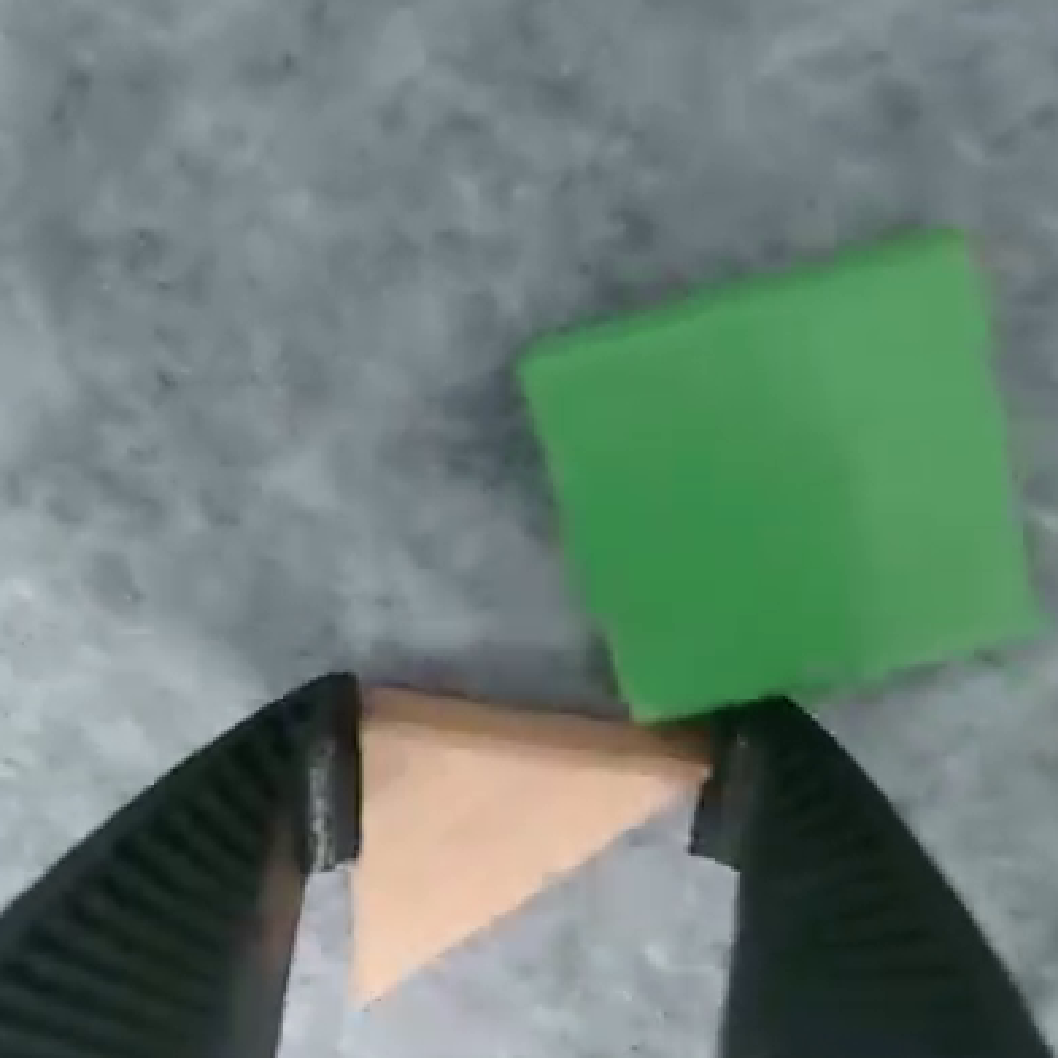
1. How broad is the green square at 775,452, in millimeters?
34 mm
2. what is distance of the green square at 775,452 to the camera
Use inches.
3.7 in
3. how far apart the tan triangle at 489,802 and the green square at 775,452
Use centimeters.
4.3 cm
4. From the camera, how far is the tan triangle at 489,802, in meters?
0.113 m
